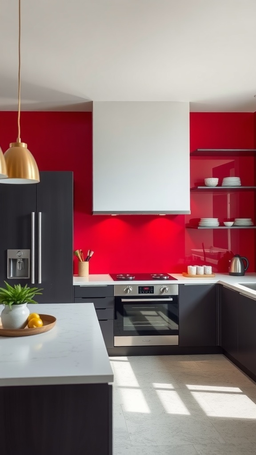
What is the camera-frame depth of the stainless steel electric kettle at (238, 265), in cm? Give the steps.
Opposite edges: (238, 254), (238, 276)
Real size across the view ~ 24.9 cm
Apparent size = 276 - 254 = 22 px
Focal length ~ 430 px
Distance from the camera = focal length * real size / apparent size = 430 * 24.9 / 22 = 486.7 cm
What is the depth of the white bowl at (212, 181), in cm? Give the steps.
Opposite edges: (204, 182), (218, 182)
Real size across the view ~ 16.2 cm
Apparent size = 218 - 204 = 14 px
Distance from the camera = focal length * real size / apparent size = 430 * 16.2 / 14 = 497.6 cm
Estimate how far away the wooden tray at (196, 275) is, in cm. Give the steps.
Opposite edges: (182, 274), (215, 276)
Real size across the view ~ 37.3 cm
Apparent size = sqrt((215 - 182)**2 + (276 - 274)**2) = 33 px
Distance from the camera = focal length * real size / apparent size = 430 * 37.3 / 33 = 486.0 cm
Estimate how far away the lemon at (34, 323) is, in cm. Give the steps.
Opposite edges: (27, 324), (43, 323)
Real size across the view ~ 8.6 cm
Apparent size = sqrt((43 - 27)**2 + (324 - 323)**2) = 16 px
Distance from the camera = focal length * real size / apparent size = 430 * 8.6 / 16 = 231.1 cm
